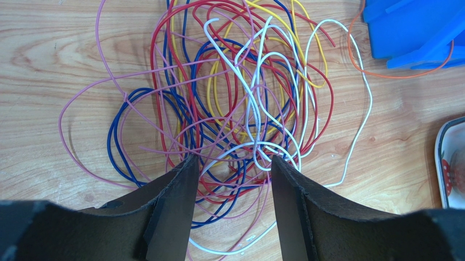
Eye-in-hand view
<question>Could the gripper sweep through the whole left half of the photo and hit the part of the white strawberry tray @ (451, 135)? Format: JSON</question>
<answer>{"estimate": "no"}</answer>
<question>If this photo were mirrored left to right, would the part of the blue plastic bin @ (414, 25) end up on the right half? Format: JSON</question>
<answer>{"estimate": "no"}</answer>
